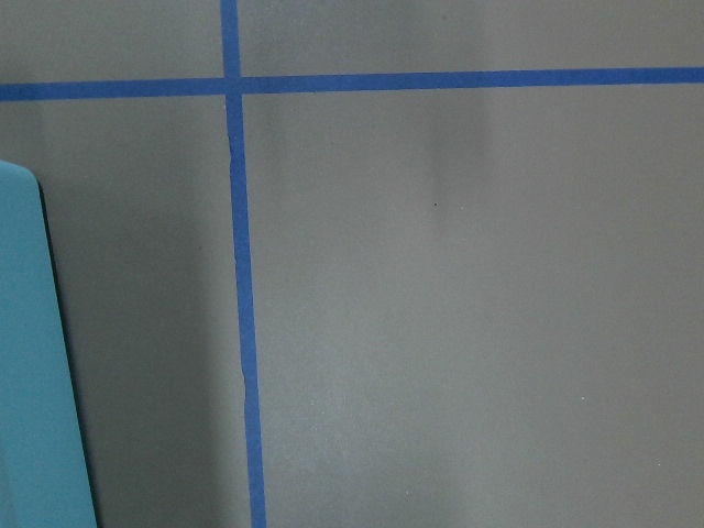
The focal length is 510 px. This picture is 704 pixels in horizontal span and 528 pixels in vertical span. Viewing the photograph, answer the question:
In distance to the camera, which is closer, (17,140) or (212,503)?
(17,140)

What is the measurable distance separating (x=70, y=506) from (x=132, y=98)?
25.3 centimetres

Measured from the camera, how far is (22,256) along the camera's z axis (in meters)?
0.29

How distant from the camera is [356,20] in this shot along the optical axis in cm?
31.7

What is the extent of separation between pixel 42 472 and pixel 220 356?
11.6cm

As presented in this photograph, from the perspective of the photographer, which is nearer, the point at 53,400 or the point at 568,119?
the point at 53,400

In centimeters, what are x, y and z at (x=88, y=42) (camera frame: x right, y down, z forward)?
(-16.1, -13.5, 30.9)

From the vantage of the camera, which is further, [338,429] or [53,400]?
[338,429]

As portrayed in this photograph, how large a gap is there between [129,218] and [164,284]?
47mm

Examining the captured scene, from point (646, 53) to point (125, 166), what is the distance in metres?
0.34

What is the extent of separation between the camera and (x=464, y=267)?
0.34 m

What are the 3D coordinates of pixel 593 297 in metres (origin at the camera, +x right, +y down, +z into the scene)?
(0.165, 0.024, 0.348)

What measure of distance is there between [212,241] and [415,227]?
132 mm

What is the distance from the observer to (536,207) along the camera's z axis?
33.8 cm

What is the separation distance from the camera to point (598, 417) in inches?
14.13

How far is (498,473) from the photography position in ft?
1.18

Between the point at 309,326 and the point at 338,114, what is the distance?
0.456ft

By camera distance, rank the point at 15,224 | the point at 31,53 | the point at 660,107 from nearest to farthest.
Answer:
the point at 15,224
the point at 31,53
the point at 660,107

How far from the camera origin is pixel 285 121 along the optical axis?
322 millimetres

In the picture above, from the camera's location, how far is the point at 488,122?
33.0 centimetres

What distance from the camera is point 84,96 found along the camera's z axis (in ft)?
1.03

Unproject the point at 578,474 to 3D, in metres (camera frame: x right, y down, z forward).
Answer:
(0.162, 0.152, 0.363)

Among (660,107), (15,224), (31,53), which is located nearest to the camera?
(15,224)
